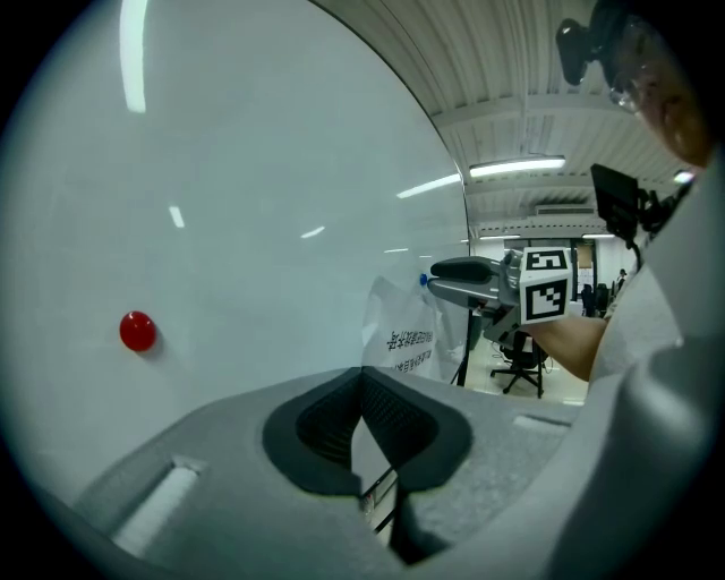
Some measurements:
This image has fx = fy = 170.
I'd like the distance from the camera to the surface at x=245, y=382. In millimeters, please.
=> Around 79 mm.
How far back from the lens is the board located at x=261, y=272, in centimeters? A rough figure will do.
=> 9 cm or so.
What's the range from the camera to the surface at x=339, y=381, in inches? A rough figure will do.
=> Depth: 4 in.
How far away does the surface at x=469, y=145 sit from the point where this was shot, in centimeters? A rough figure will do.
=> About 144 cm.
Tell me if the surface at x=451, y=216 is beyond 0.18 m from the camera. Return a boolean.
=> true
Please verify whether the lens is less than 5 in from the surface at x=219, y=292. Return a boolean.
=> true
